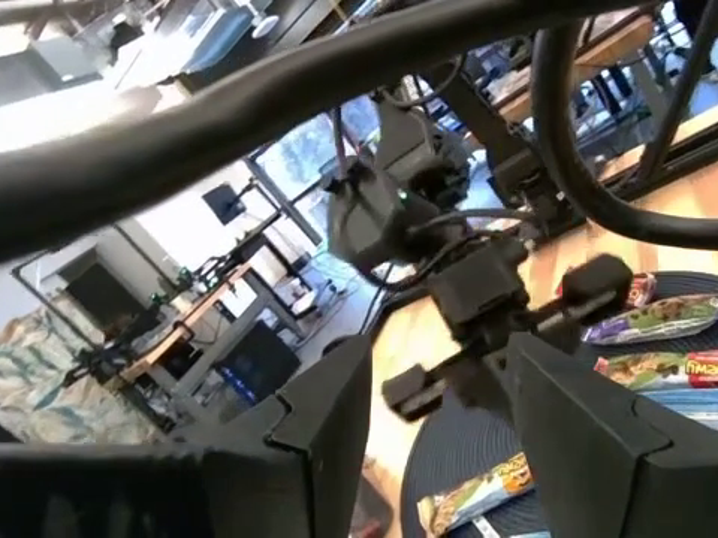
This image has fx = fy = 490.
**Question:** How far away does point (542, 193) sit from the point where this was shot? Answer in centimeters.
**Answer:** 71.2 cm

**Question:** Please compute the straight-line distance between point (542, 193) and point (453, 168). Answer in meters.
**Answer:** 0.391 m

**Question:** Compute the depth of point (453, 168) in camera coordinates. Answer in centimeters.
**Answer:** 37.9 cm

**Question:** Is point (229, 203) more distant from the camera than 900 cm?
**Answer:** no

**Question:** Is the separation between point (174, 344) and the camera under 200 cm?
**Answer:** no

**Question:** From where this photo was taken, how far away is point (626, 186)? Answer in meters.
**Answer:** 0.650 m

